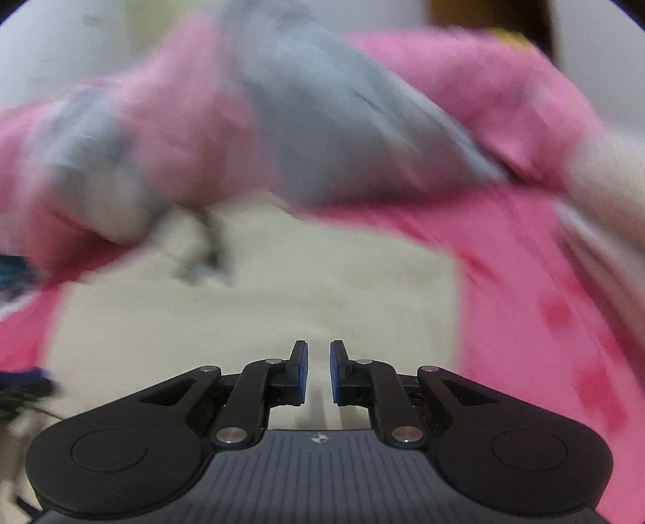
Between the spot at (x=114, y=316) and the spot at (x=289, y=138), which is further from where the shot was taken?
The spot at (x=289, y=138)
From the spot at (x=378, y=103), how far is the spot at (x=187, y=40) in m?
0.281 m
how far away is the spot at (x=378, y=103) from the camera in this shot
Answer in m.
0.303 m
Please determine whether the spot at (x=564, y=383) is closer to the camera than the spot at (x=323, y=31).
Yes
